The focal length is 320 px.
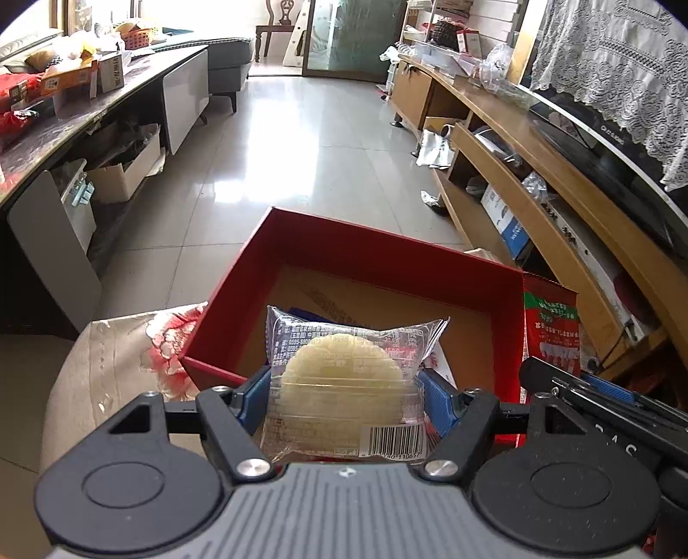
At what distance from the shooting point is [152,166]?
70.7cm

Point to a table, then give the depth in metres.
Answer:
(112,344), 0.252 metres

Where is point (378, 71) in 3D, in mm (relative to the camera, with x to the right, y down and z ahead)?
(249, -1828, 2097)

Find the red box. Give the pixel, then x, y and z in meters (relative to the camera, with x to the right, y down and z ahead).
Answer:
[366,253], at (0.019, -0.045, 0.318)

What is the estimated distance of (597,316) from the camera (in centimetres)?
35.7

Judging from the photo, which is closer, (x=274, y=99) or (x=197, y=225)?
(x=197, y=225)

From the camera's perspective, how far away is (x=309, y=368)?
0.427 feet

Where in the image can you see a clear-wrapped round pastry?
[344,387]

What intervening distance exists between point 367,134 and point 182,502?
148.2 centimetres

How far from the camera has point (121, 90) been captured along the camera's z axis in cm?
45.6

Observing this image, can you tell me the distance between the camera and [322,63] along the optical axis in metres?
1.983

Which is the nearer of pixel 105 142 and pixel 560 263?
pixel 560 263

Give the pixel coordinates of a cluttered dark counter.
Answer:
(65, 112)

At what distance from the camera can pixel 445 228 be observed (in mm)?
905

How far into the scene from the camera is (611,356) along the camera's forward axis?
32.6 centimetres

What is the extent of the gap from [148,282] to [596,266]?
0.875 m

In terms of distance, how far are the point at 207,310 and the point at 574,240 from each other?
0.540 m

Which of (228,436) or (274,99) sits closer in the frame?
(228,436)

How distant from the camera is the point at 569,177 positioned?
0.435 m

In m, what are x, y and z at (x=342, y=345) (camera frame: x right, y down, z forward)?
(-0.002, 0.020, 0.135)

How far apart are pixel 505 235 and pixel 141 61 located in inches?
52.43
